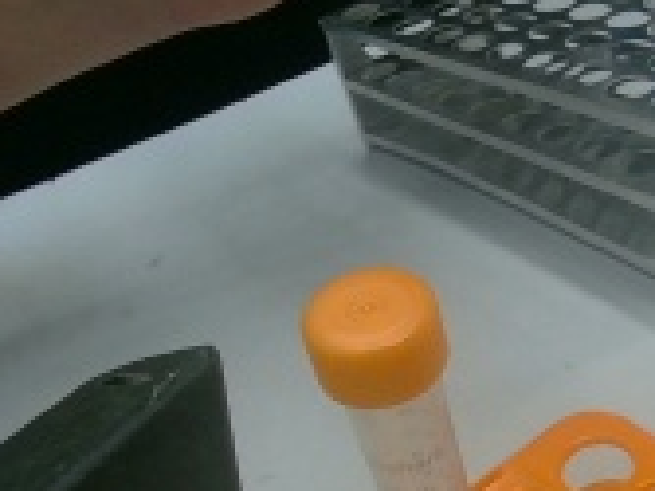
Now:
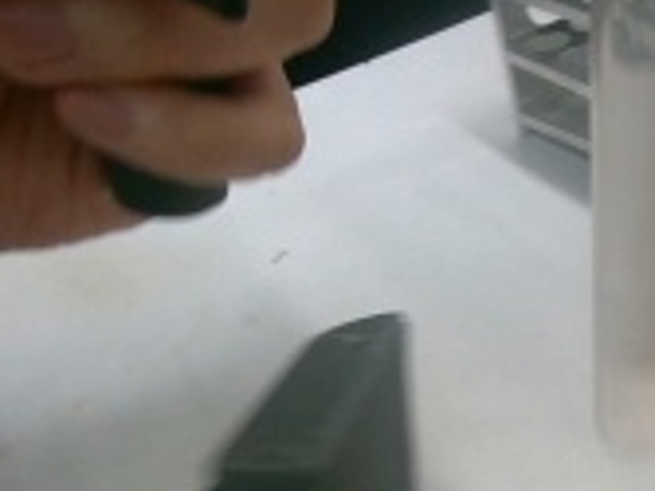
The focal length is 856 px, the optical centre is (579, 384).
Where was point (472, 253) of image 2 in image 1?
[318, 246]
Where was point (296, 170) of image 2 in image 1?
[173, 191]
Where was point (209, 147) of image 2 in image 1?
moved
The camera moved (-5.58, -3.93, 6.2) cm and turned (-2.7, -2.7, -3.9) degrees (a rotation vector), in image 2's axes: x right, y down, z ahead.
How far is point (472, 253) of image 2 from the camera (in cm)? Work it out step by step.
In image 1: (318, 246)
Lens distortion: small
With the camera's turn undone = (318, 246) rotated by (2.7, 2.7, 3.9) degrees = (371, 190)
Parallax in x = 371 - 472 = -101 px
Pixels from centre = 371 - 579 = -208 px
Depth = (focal length · move right - pixels from centre · move ahead) / parallax = (856 · (-5.58) - (-208) · 6.2) / (-101) = (-4776.48 - (-1289.6)) / (-101) = -3486.88 / (-101) = 34.5 cm
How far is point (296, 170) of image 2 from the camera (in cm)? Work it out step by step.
In image 1: (173, 191)
Lens distortion: small
With the camera's turn undone = (173, 191) rotated by (2.7, 2.7, 3.9) degrees = (232, 127)
Parallax in x = 232 - 296 = -64 px
Pixels from centre = 232 - 579 = -347 px
Depth = (focal length · move right - pixels from centre · move ahead) / parallax = (856 · (-5.58) - (-347) · 6.2) / (-64) = (-4776.48 - (-2151.4)) / (-64) = -2625.08 / (-64) = 41.0 cm
